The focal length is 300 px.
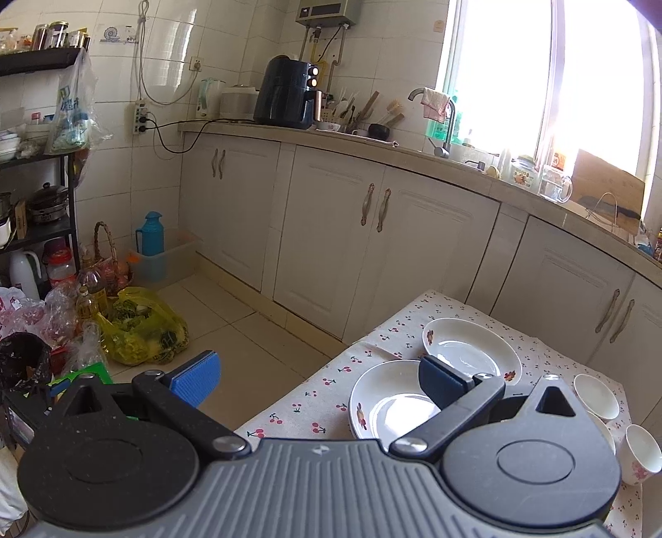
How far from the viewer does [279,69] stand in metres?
1.031

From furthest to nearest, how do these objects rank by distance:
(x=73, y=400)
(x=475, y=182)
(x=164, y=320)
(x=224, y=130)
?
(x=224, y=130) > (x=164, y=320) > (x=475, y=182) > (x=73, y=400)

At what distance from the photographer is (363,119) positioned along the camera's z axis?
1.356 meters

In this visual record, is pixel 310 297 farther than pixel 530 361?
Yes

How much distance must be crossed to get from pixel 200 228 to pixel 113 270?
1.826 ft

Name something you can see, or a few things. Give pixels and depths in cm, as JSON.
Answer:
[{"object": "counter", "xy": [372, 143], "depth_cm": 86.4}, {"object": "dark air fryer", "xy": [286, 97], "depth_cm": 108.4}, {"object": "yellow bag", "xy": [143, 327], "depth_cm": 98.5}]

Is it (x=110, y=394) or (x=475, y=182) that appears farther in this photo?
(x=475, y=182)

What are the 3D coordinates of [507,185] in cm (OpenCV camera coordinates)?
(48.0, -25.2, 66.0)

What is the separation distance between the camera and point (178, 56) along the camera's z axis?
1207mm

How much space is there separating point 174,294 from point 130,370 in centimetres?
59.1

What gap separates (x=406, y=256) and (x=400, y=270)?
0.053 m

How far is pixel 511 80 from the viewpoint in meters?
0.991

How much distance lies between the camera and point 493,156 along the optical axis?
109.7 cm

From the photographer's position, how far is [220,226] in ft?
4.841

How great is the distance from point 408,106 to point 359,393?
4.469 ft

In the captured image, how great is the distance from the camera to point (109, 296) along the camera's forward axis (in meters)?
1.050

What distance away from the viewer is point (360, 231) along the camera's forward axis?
1.023 metres

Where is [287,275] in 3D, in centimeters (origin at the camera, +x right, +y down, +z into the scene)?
(-13.9, -3.3, 128.5)
